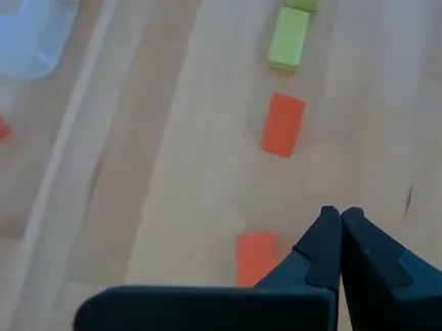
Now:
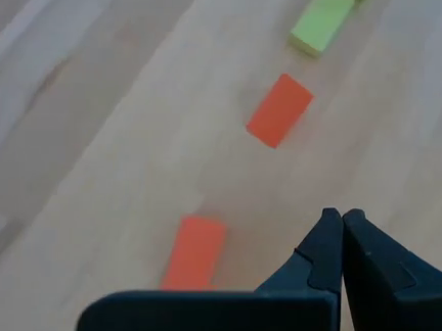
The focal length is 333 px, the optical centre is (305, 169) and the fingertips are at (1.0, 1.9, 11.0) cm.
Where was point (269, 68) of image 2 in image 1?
[261, 94]
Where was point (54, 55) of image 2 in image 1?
[96, 149]
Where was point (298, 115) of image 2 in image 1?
[298, 123]
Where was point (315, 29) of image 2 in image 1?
[286, 49]
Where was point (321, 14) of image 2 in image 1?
[286, 35]
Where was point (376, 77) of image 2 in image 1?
[350, 67]
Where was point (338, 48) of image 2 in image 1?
[310, 57]
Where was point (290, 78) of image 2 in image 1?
[280, 94]
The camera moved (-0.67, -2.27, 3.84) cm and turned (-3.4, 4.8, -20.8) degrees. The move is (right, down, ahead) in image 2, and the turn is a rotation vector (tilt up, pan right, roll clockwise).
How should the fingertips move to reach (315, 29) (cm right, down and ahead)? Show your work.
Same point in image 1: (286, 49)
Lens distortion: small
Corrected for the turn = (286, 49) rotated by (3.4, -4.8, 20.8) degrees = (306, 22)
Parallax in x = 306 − 315 = -9 px, too small to triangulate
Depth by eye ≈ 28.3 cm
Right of the camera ≈ 0.9 cm
Down from the camera ≈ -12.1 cm
From the fingertips = (right, down, depth) − fingertips = (0.9, -12.1, 28.3) − (1.0, 1.9, 11.0) = (-0.1, -14.0, 17.3) cm
Between the fingers? no
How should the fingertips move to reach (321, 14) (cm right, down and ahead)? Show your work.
Same point in image 1: (286, 35)
Lens distortion: small
Corrected for the turn = (286, 35) rotated by (3.4, -4.8, 20.8) degrees = (312, 9)
Parallax in x = 312 − 321 = -9 px, too small to triangulate
Depth by eye ≈ 28.7 cm
Right of the camera = (x − centre x) × depth ÷ focal length = (321 − 305) × 28.7 ÷ 333 = 1.4 cm
Down from the camera = (y − centre y) × depth ÷ focal length = (14 − 169) × 28.7 ÷ 333 = -13.4 cm
From the fingertips = (right, down, depth) − fingertips = (1.4, -13.4, 28.7) − (1.0, 1.9, 11.0) = (0.4, -15.3, 17.7) cm
Between the fingers? no
